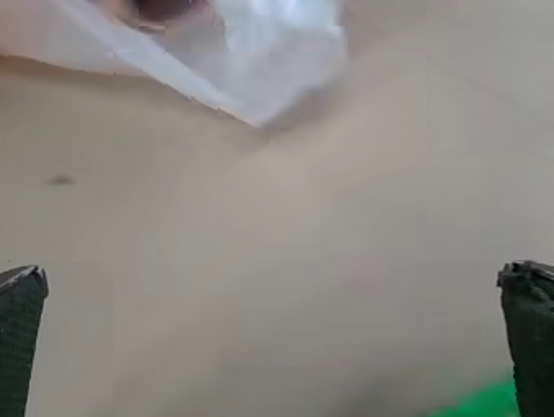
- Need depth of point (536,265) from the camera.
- 10.0 cm
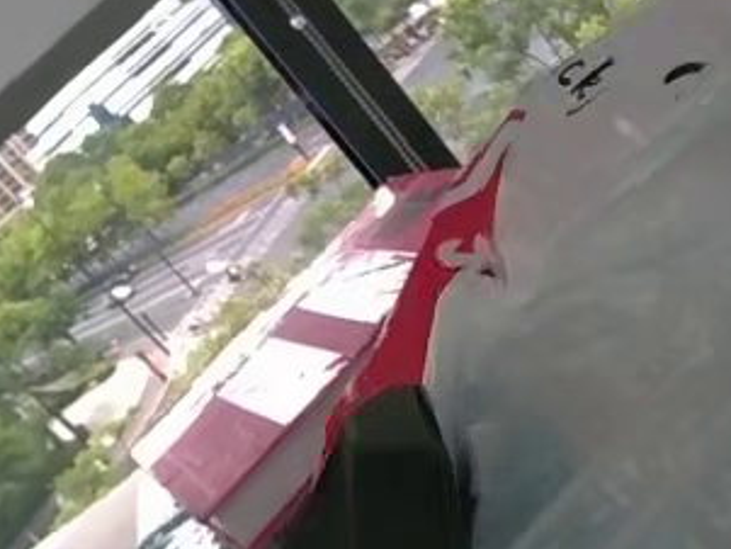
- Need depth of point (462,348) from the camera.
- 8.7 cm
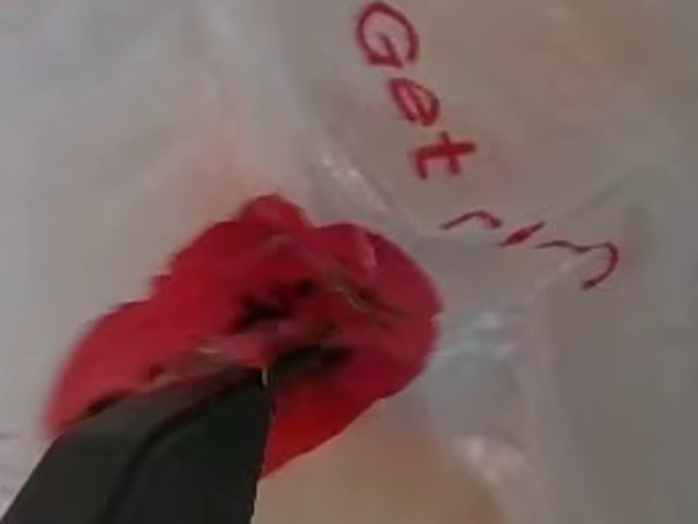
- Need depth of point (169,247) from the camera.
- 13.2 cm
